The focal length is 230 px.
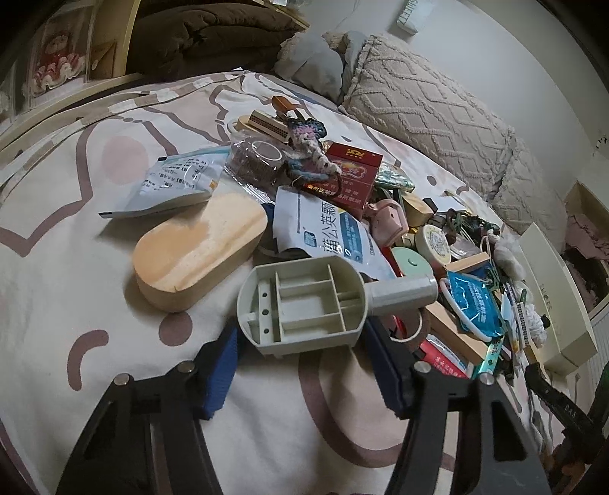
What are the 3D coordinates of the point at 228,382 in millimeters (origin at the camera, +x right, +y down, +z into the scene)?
(-31, 51, 86)

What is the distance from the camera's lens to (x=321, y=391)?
0.106m

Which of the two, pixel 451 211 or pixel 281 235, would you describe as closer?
pixel 281 235

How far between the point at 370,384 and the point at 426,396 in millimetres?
68

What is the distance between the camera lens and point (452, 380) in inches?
2.59

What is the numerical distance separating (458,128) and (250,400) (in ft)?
3.015

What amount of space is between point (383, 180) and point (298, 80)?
722 millimetres

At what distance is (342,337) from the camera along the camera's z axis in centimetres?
10.0

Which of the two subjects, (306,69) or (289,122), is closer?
(289,122)

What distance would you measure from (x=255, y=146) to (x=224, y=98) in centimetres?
20.9

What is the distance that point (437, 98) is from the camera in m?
0.546

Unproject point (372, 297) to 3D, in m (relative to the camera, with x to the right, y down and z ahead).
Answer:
(0.038, 0.019, 0.120)

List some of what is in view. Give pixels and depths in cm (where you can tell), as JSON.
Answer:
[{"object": "knobbly beige pillow", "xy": [426, 111], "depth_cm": 57.7}, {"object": "patterned bedsheet", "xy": [67, 273]}]

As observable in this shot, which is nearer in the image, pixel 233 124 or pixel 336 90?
pixel 233 124

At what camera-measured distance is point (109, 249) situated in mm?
98

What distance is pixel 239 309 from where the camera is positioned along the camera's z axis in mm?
107

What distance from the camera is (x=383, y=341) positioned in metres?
0.091

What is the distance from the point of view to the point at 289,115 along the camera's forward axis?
0.211 metres
